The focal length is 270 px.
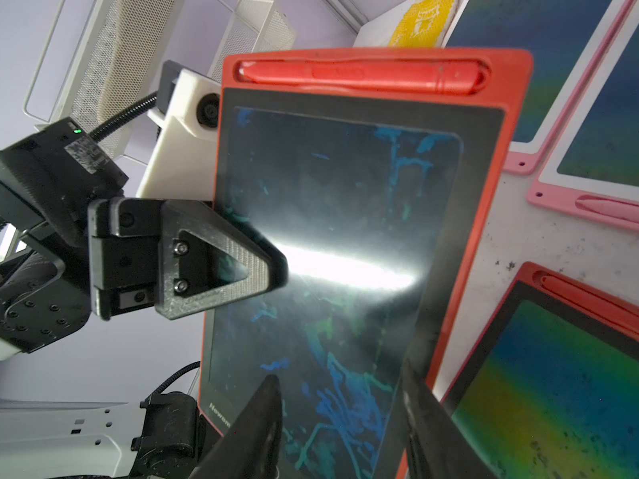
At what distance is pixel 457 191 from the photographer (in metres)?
0.086

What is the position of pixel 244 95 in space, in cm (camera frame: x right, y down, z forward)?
(-3.9, -7.1, 14.4)

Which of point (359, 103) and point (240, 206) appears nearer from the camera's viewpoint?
point (359, 103)

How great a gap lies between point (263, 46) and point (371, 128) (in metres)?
0.440

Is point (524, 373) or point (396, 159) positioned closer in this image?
point (396, 159)

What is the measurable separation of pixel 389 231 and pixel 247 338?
0.105m

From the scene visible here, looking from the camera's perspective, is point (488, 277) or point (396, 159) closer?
point (396, 159)

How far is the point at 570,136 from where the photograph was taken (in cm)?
18.9

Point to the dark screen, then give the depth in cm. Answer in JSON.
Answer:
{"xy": [344, 216], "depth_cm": 11.3}

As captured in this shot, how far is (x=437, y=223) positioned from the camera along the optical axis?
9.0 centimetres

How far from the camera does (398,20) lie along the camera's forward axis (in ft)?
1.540

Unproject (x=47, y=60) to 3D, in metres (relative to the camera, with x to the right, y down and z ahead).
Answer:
(-0.428, -0.266, 0.451)

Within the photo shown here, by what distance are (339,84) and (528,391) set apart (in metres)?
0.210

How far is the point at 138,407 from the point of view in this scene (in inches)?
15.27

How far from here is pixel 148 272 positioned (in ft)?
0.593

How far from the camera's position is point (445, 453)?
6.0 cm

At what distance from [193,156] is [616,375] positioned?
0.279 meters

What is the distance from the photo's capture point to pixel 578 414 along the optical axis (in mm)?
149
